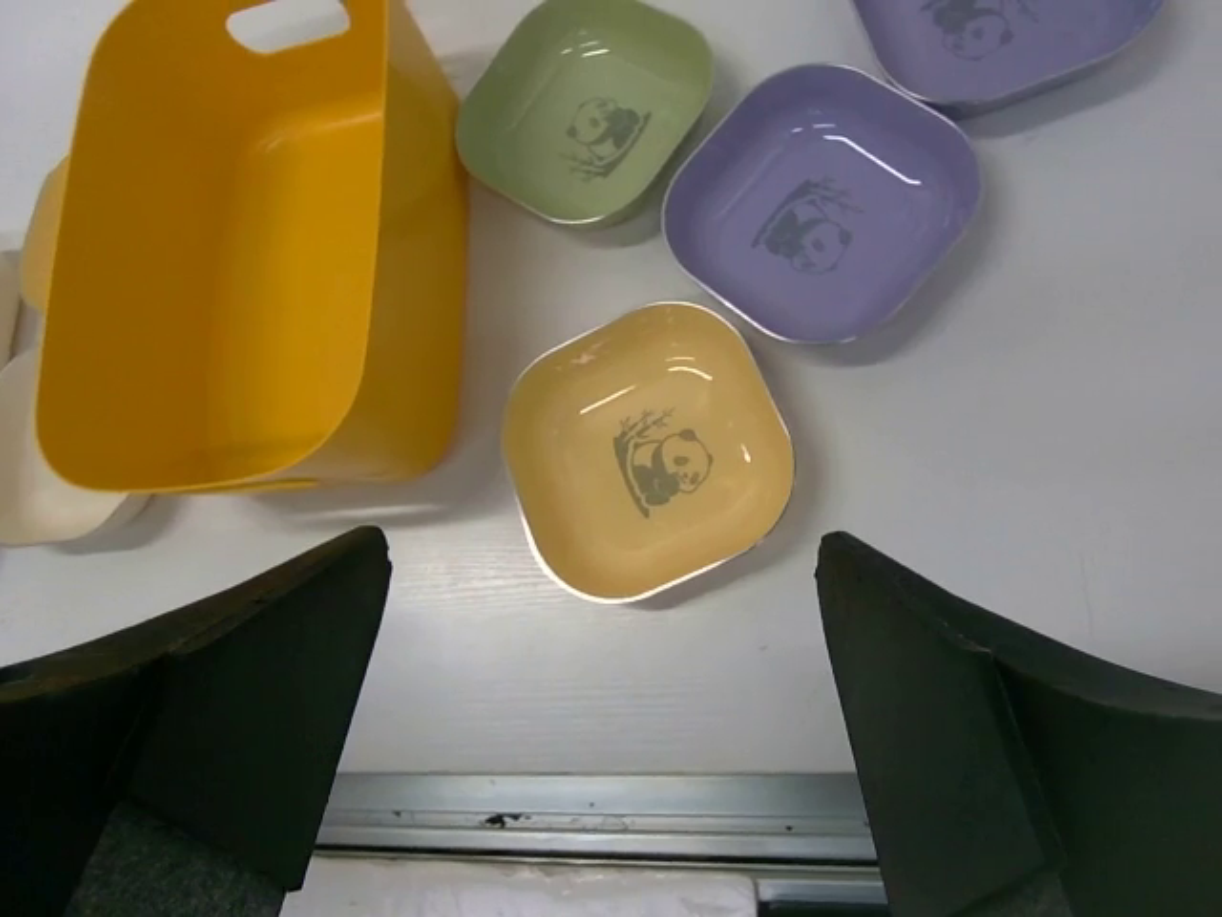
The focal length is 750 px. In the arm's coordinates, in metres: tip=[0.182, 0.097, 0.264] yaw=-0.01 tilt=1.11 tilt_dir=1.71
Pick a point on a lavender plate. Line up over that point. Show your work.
Lavender plate: at (816, 209)
Spot straight below the gripper: (763, 594)
Error right in the image ≈ 0.038 m
Error up in the image ≈ 0.214 m
Image right, in the arm's axes = (cos(yaw), sin(yaw)) = (cos(-0.01), sin(-0.01)) = (1.000, -0.010)
Image up, in the arm's axes = (-sin(yaw), cos(yaw)) = (0.010, 1.000)
Move = error right * image right + error up * image up = 0.038 * (1.000, -0.010) + 0.214 * (0.010, 1.000) = (0.040, 0.214) m
Target = tip + move = (0.182, 0.097) + (0.040, 0.214) = (0.222, 0.311) m
Distance to move = sqrt(0.040^2 + 0.214^2) = 0.218 m
Lined up to begin with (within 0.02 m)? 0.218 >= 0.02, so no
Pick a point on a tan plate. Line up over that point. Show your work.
Tan plate: at (646, 444)
Spot straight below the gripper: (763, 594)
Error right in the image ≈ -0.062 m
Error up in the image ≈ 0.083 m
Image right, in the arm's axes = (cos(yaw), sin(yaw)) = (cos(-0.01), sin(-0.01)) = (1.000, -0.010)
Image up, in the arm's axes = (-sin(yaw), cos(yaw)) = (0.010, 1.000)
Move = error right * image right + error up * image up = -0.062 * (1.000, -0.010) + 0.083 * (0.010, 1.000) = (-0.061, 0.084) m
Target = tip + move = (0.182, 0.097) + (-0.061, 0.084) = (0.121, 0.181) m
Distance to move = sqrt((-0.061)^2 + 0.084^2) = 0.104 m
Lined up to begin with (within 0.02 m)? 0.104 >= 0.02, so no
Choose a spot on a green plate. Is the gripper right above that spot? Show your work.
Green plate: at (596, 86)
Spot straight below the gripper: (763, 594)
Error right in the image ≈ -0.093 m
Error up in the image ≈ 0.320 m
Image right, in the arm's axes = (cos(yaw), sin(yaw)) = (cos(-0.01), sin(-0.01)) = (1.000, -0.010)
Image up, in the arm's axes = (-sin(yaw), cos(yaw)) = (0.010, 1.000)
Move = error right * image right + error up * image up = -0.093 * (1.000, -0.010) + 0.320 * (0.010, 1.000) = (-0.090, 0.321) m
Target = tip + move = (0.182, 0.097) + (-0.090, 0.321) = (0.092, 0.418) m
Distance to move = sqrt((-0.090)^2 + 0.321^2) = 0.333 m
Lined up (within 0.02 m)? 0.333 >= 0.02, so no
